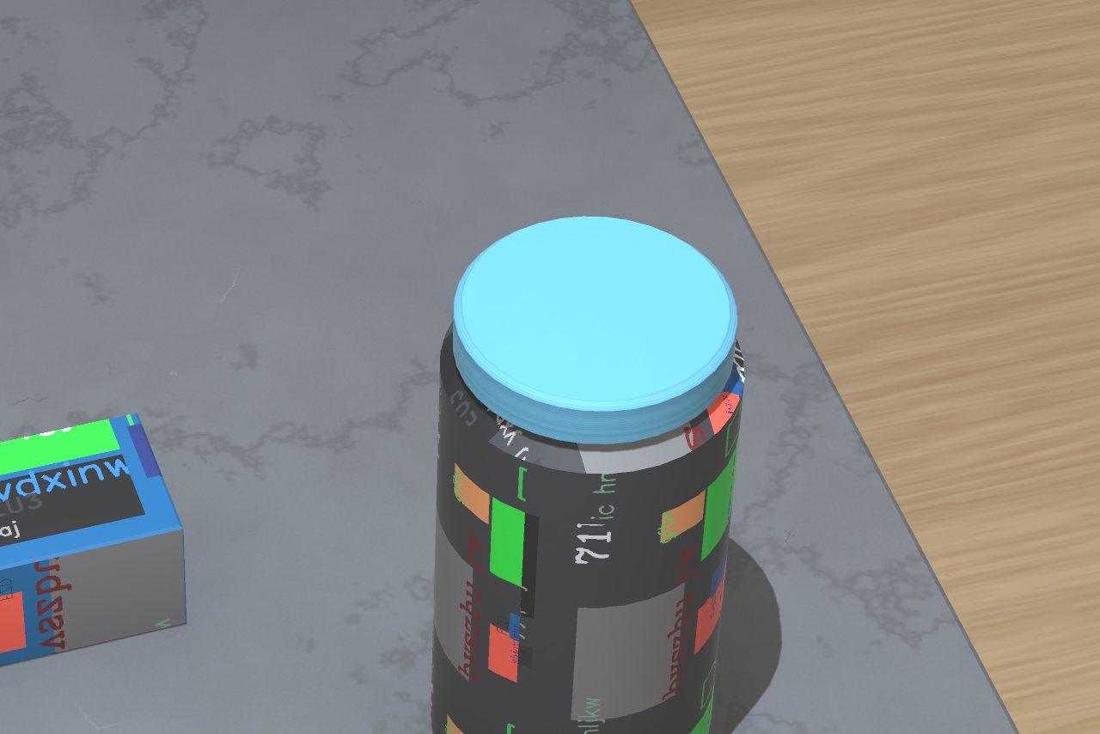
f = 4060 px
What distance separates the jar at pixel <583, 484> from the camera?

97.3 cm

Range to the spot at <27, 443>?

110.4 cm

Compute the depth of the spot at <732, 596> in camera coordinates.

112.5 cm

